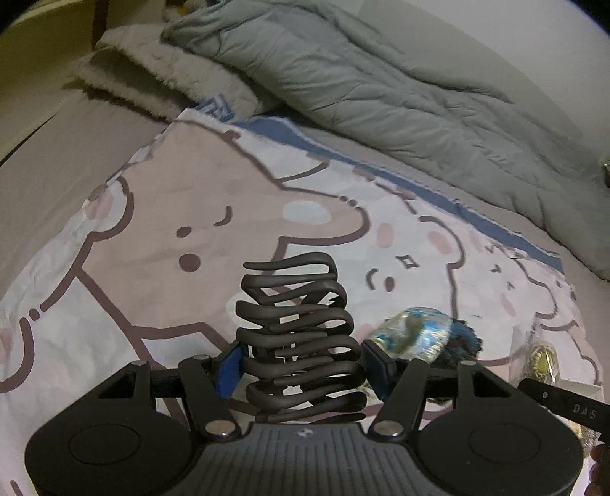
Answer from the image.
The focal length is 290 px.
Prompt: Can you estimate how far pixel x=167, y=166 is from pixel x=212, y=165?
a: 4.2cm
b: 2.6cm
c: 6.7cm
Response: c: 6.7cm

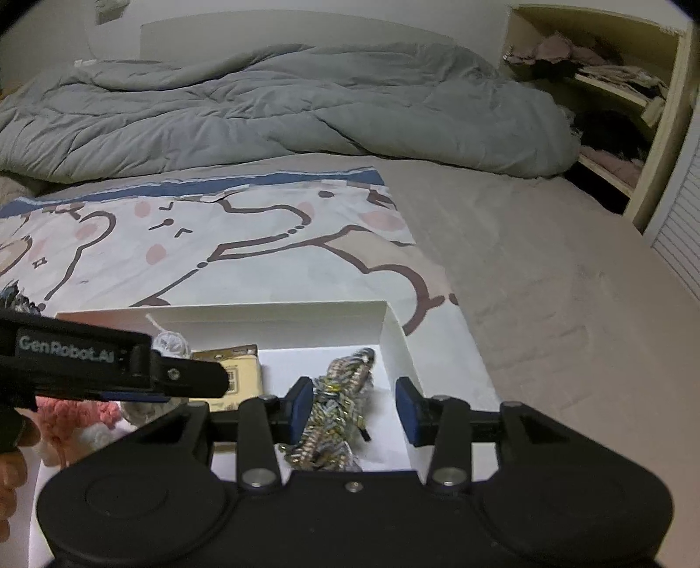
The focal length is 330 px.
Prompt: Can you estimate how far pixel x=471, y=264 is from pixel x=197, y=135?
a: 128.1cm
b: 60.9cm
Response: b: 60.9cm

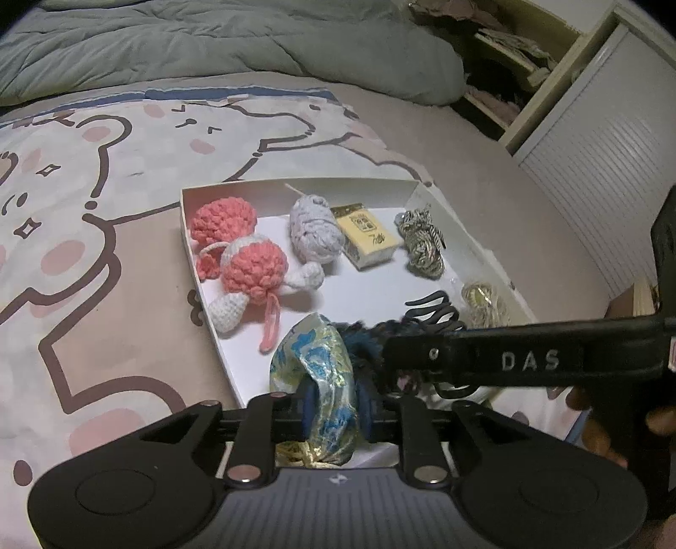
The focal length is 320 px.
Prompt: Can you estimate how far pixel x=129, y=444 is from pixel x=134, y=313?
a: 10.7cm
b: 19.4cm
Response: b: 19.4cm

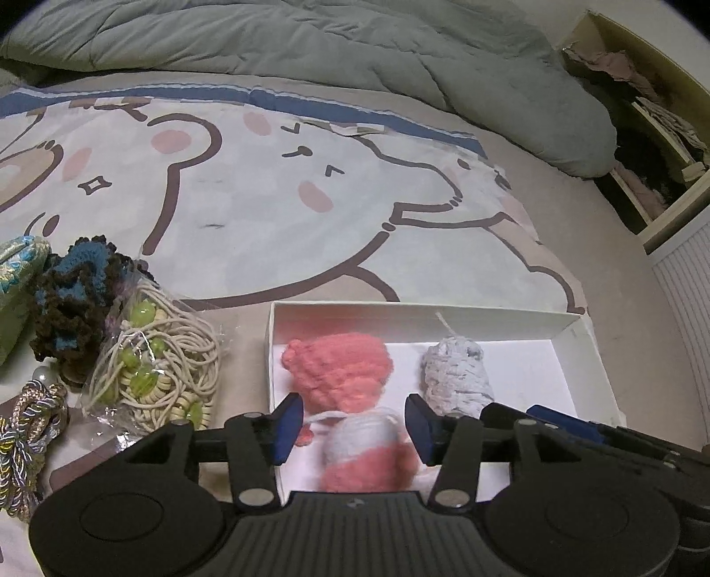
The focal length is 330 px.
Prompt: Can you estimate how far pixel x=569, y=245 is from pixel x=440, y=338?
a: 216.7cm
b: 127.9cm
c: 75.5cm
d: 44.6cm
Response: d: 44.6cm

